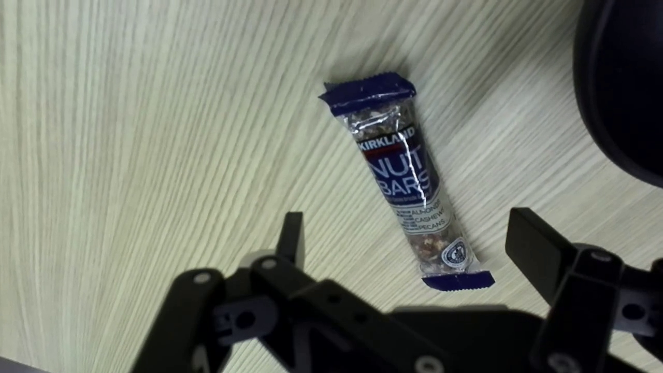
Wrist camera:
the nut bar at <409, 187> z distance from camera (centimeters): 20.0
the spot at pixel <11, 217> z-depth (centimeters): 28.9
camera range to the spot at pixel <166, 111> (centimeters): 21.8
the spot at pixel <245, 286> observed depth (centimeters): 11.2
